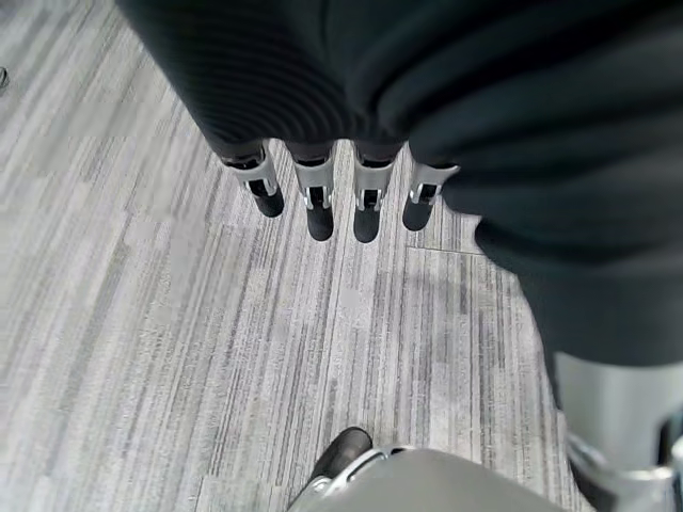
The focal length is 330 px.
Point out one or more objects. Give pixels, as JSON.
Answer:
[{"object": "floor", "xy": [161, 321]}]

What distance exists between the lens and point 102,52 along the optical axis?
0.75 meters

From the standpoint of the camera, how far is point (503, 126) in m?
0.06

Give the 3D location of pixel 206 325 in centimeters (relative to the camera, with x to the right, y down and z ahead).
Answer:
(-24.5, 8.8, 57.5)

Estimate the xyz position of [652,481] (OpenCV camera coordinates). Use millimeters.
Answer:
(105, 72, 114)

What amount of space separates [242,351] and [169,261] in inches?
8.43

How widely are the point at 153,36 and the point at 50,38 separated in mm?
1065

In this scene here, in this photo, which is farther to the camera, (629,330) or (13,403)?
(13,403)

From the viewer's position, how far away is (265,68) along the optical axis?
7.1cm

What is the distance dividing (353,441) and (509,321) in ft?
1.12

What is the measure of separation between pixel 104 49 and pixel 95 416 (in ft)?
2.57

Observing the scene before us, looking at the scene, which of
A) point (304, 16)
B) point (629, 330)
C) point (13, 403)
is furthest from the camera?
point (13, 403)

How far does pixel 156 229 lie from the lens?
0.62 metres

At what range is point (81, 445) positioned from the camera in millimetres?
523

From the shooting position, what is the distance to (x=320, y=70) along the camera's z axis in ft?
0.23

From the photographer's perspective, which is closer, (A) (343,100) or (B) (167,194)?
(A) (343,100)

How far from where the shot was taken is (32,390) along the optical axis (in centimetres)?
53.9

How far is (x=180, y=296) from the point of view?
58.8 centimetres
